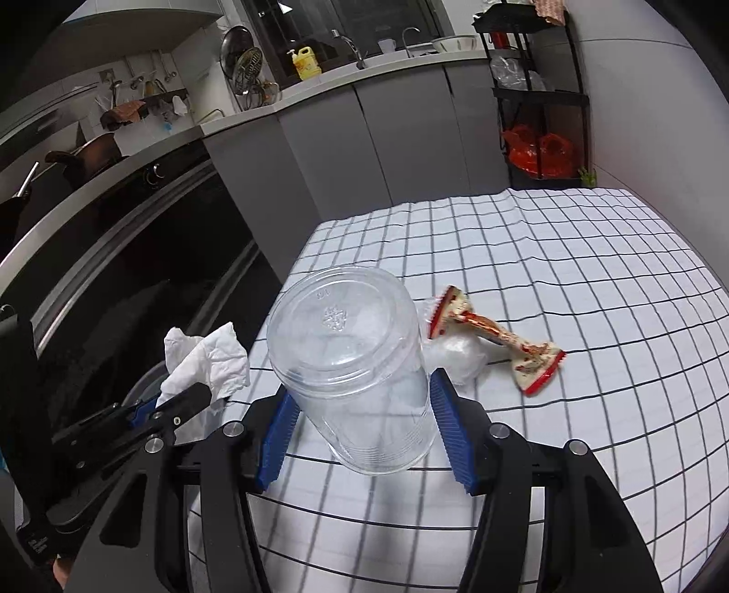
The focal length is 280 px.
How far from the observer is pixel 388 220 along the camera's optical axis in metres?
0.48

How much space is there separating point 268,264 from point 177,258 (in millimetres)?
373

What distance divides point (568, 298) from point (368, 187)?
41.98 inches

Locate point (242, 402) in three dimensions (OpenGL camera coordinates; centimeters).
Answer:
(-14.1, -10.3, -28.4)

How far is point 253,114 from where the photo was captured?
2.562 ft

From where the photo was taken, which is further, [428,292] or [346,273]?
[428,292]

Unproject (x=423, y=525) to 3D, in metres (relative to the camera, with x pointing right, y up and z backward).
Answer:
(0.040, -0.151, -0.153)

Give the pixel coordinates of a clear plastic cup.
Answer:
(351, 356)

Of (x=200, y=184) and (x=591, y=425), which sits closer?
(x=591, y=425)

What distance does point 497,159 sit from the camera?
0.94 meters

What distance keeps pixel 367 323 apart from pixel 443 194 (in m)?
1.19

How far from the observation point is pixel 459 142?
928 mm

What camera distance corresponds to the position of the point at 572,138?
0.58 metres

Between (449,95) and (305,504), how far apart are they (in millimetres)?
1207

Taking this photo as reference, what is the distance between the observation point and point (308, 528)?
170 millimetres

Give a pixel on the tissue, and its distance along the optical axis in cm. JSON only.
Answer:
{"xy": [205, 361], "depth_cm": 18.5}

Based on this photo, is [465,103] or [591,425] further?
[465,103]

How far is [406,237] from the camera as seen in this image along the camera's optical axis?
0.42 m

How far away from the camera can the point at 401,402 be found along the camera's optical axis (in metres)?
0.10
